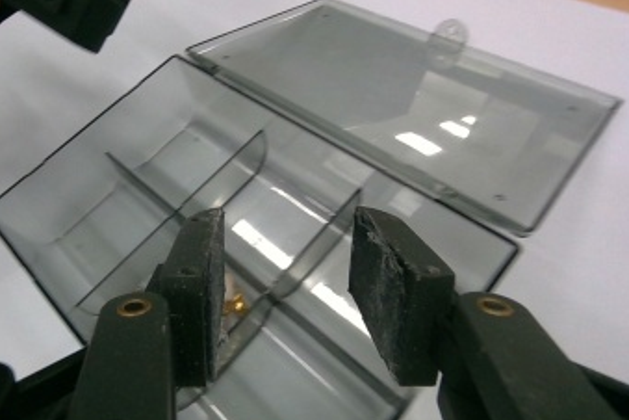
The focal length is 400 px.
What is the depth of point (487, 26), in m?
0.244
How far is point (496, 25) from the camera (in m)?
0.243
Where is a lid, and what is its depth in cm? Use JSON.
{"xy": [477, 127], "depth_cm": 20.7}
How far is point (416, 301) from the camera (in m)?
0.072
